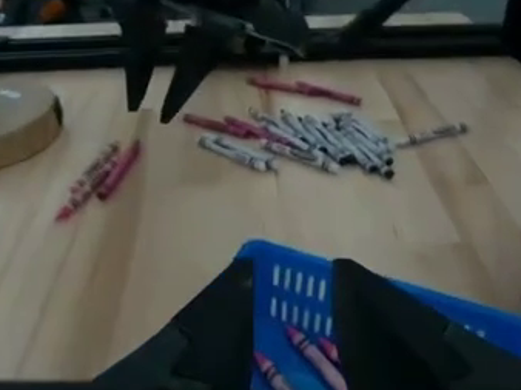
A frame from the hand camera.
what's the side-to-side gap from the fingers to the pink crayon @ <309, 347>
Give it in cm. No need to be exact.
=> right 2
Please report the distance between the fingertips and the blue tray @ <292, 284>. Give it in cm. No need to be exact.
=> 18
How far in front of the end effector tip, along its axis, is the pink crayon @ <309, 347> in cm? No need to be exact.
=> 14
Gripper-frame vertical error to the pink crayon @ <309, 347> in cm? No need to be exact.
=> down 12
